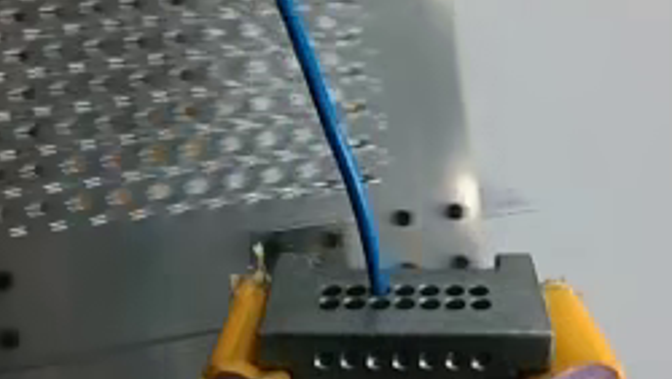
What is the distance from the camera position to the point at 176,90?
0.438 meters

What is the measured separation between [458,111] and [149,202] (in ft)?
0.578

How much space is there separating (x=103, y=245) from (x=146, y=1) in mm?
131

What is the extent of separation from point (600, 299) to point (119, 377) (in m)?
0.290

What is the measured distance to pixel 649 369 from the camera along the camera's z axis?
0.508 meters

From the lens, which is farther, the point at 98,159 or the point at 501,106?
the point at 501,106

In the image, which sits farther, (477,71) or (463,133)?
(477,71)

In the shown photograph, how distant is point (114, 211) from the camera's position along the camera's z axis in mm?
436

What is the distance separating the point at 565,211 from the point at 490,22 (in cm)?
12.6

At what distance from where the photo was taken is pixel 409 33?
450 mm

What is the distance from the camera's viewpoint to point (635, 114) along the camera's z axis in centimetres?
50.0

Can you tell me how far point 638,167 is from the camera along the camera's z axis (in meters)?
0.502

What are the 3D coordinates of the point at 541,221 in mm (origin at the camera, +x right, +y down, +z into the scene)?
(128, 20, 496)

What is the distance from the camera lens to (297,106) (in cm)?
44.5

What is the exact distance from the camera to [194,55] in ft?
1.441

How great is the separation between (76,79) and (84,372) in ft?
0.502

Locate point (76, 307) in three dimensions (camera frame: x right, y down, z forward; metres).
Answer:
(-0.135, 0.062, 0.434)

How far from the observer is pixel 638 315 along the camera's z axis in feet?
1.659

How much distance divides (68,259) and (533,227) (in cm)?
26.9

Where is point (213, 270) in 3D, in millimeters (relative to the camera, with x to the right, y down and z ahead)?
(-65, 43, 441)
